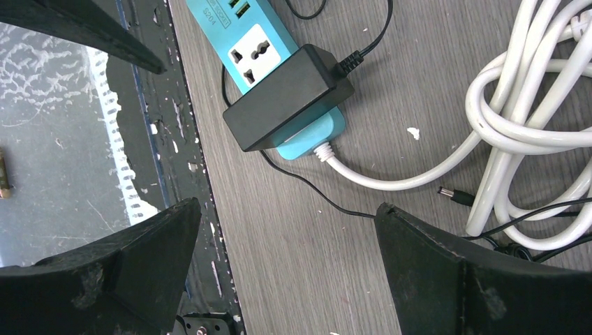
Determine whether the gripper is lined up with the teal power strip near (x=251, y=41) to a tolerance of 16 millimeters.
nope

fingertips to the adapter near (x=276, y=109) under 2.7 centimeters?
nope

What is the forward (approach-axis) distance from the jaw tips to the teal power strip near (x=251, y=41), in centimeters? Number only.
13.1

